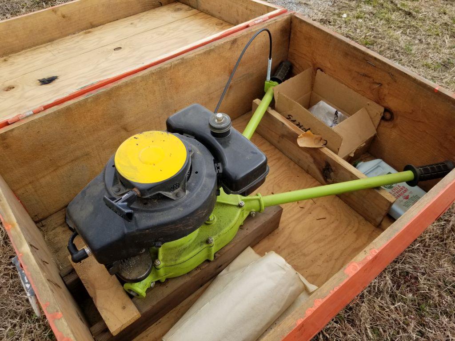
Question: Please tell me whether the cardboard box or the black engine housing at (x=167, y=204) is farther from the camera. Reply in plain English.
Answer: Ranking the cardboard box and the black engine housing at (x=167, y=204) by depth, the farther comes out as the cardboard box.

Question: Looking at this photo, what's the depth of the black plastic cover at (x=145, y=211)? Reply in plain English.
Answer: Along the camera's viewing axis, the black plastic cover at (x=145, y=211) is 813 millimetres out.

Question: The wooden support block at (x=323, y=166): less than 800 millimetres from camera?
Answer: nope

